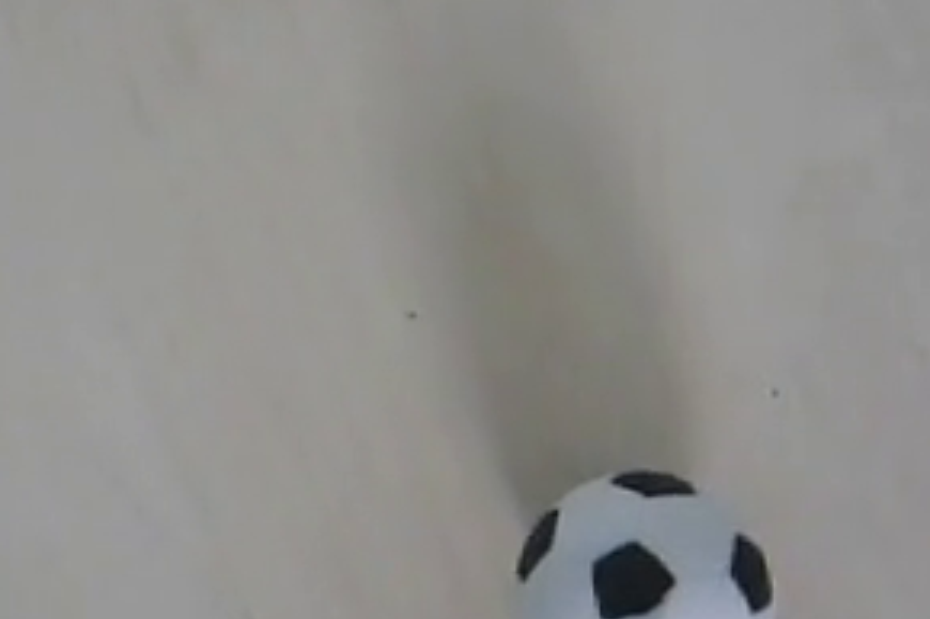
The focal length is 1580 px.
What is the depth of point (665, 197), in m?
0.23
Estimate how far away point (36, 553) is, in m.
0.24
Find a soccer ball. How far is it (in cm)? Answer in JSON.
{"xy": [646, 585], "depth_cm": 19.7}
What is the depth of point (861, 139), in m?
0.23
